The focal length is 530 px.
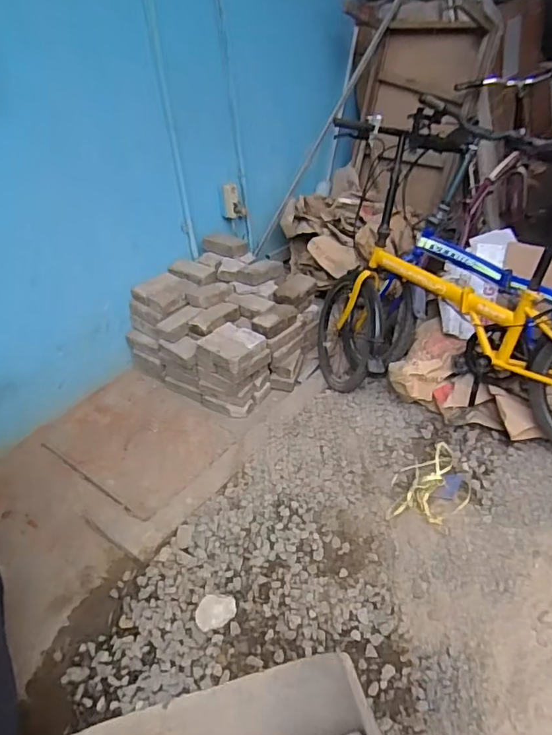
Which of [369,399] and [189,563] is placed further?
[369,399]

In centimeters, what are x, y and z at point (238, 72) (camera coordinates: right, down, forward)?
(-18.0, -138.4, 251.0)

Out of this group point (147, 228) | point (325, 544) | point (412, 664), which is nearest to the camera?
point (412, 664)

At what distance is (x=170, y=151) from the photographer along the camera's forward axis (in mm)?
2385

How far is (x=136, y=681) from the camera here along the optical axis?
142.2 centimetres

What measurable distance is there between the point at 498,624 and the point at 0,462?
1836 millimetres

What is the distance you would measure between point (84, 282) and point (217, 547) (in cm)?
128.9

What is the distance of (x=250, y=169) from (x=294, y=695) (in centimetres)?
259.2

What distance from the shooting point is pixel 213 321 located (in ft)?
7.472

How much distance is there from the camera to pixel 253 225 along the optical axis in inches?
112.73

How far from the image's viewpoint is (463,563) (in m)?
1.489

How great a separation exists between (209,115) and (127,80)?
0.440m

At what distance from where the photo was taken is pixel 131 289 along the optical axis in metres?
2.402

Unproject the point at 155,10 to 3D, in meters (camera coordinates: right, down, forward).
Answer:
(-0.473, -1.396, 2.090)

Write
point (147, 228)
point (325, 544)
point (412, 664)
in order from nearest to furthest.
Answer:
point (412, 664) < point (325, 544) < point (147, 228)

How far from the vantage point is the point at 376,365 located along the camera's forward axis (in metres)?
1.955

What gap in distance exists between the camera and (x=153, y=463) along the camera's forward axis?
207.5 centimetres

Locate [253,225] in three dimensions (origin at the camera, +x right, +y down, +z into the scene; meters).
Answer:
(-0.121, -0.767, 2.862)

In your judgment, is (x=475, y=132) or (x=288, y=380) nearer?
(x=475, y=132)

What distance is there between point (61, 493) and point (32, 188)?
3.864 feet

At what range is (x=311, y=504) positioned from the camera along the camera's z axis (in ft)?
5.738

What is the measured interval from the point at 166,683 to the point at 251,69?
2580 millimetres
